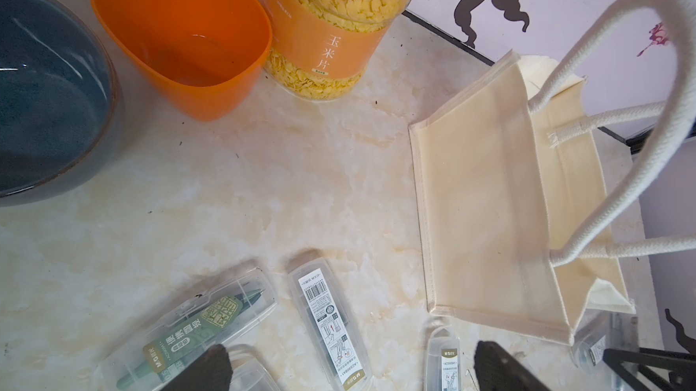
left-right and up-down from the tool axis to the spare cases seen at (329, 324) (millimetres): 19 left; 119 down
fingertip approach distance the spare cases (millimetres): 120
